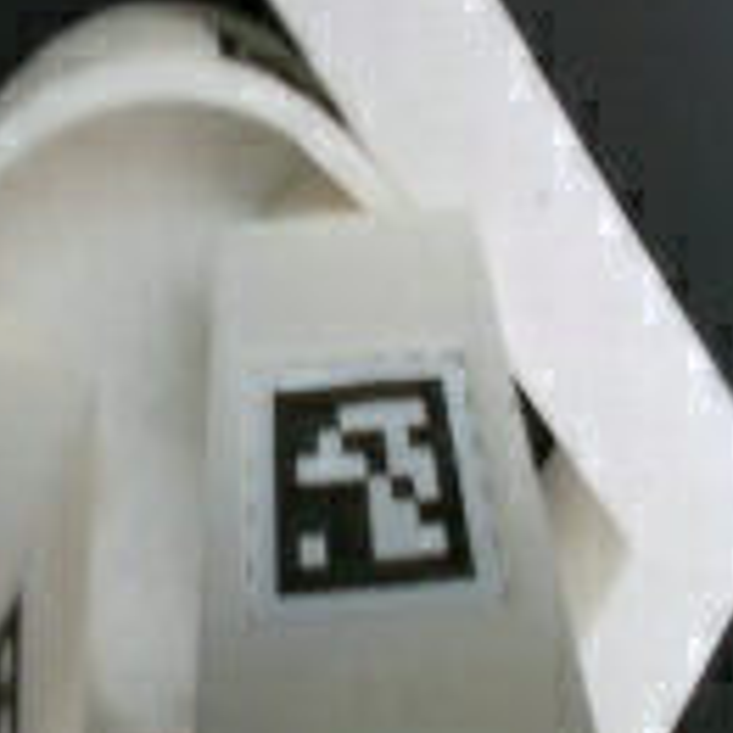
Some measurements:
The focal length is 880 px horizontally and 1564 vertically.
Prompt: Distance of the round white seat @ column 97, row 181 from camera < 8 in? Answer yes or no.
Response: Yes

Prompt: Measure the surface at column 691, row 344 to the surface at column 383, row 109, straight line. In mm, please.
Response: ~55 mm

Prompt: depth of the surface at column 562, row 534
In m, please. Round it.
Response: ~0.16 m

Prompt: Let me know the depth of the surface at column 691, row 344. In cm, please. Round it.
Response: ~14 cm

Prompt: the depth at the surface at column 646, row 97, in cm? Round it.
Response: ~16 cm

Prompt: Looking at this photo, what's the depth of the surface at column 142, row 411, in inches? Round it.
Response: ~6 in

